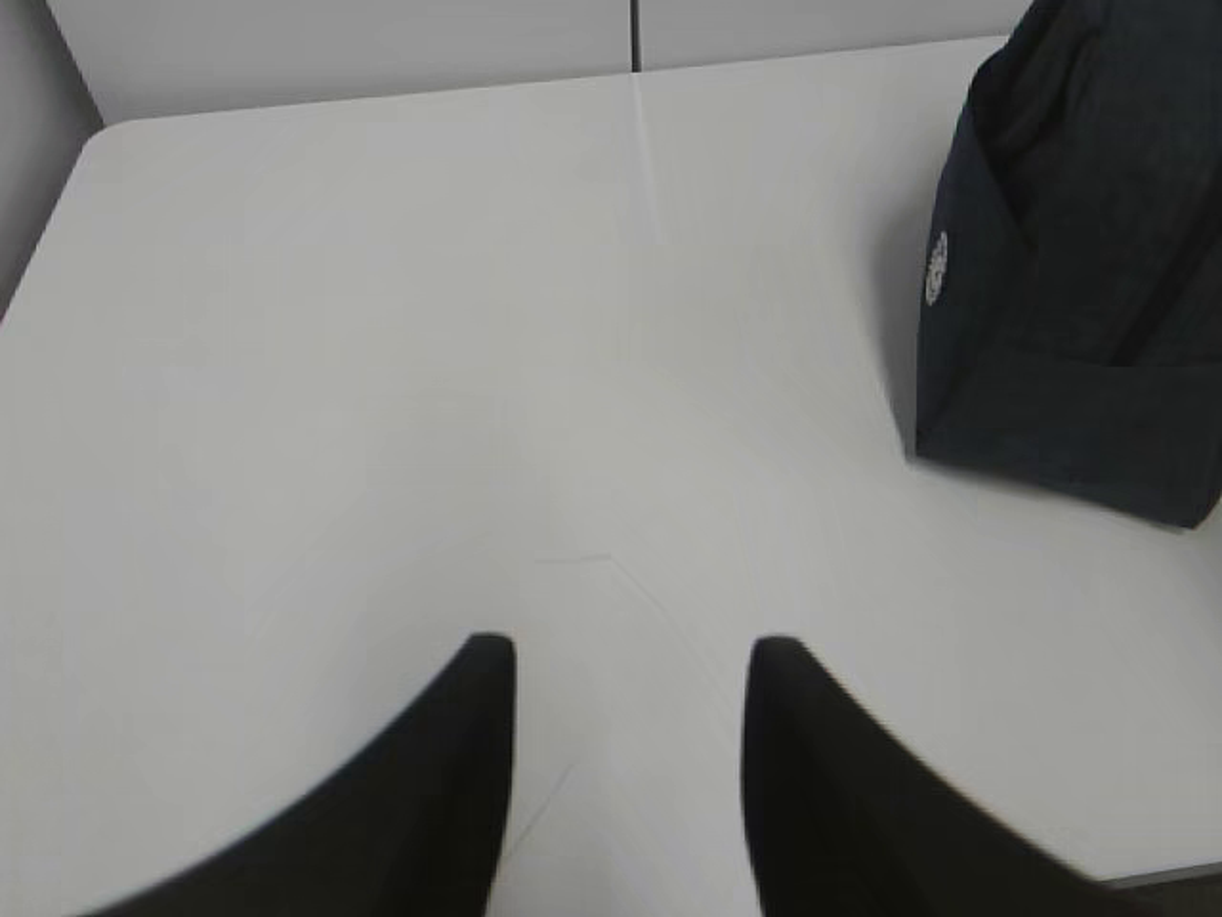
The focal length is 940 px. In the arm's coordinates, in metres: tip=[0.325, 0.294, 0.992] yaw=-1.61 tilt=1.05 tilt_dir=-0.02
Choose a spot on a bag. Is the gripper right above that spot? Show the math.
Bag: pixel (1072, 371)
Where the gripper would land: below the picture
Gap right in the picture ≈ 0.180 m
Gap up in the picture ≈ 0.212 m
Picture right, in the arm's axes = (cos(yaw), sin(yaw)) = (cos(-1.61), sin(-1.61)) = (-0.039, -0.999)
Picture up, in the arm's axes = (-sin(yaw), cos(yaw)) = (0.999, -0.039)
Move = gap right × picture right + gap up × picture up = 0.180 × (-0.039, -0.999) + 0.212 × (0.999, -0.039) = (0.205, -0.188) m
Goal = tip + move = (0.325, 0.294) + (0.205, -0.188) = (0.530, 0.106) m
Distance to move = √(0.205² + (-0.188)²) = 0.278 m
Lined up (within 0.02 m)? 0.278 ≥ 0.02, so no
